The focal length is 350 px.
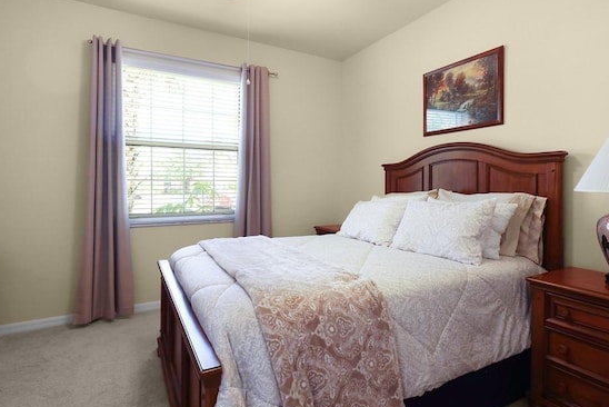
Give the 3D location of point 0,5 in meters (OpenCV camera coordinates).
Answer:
(-2.29, -1.50, 2.64)

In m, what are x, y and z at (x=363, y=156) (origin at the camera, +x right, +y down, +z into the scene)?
(0.65, -0.51, 3.77)

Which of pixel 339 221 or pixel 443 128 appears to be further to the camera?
pixel 339 221

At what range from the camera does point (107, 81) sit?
9.48ft

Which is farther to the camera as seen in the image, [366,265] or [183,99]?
[183,99]

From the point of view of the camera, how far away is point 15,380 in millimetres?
2030

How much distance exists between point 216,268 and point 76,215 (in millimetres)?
1917

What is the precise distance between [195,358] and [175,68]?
9.55 feet

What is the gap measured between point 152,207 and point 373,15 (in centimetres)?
264

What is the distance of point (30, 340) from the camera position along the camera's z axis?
8.43ft

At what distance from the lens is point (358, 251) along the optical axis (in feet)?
7.06

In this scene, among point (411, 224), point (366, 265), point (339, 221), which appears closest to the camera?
point (366, 265)

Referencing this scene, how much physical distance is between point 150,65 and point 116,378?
2.56 meters

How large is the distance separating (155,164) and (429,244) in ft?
8.31

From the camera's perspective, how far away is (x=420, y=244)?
2.08m

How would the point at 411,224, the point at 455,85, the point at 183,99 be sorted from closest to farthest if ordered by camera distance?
the point at 411,224, the point at 455,85, the point at 183,99

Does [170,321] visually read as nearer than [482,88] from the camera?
Yes

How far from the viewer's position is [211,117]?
348 centimetres

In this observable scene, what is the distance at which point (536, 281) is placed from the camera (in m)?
1.70

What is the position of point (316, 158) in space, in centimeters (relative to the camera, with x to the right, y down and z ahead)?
(14, -52, 402)

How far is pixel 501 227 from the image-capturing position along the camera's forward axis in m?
1.96

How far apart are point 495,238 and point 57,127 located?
131 inches

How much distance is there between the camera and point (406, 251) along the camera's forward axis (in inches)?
83.9
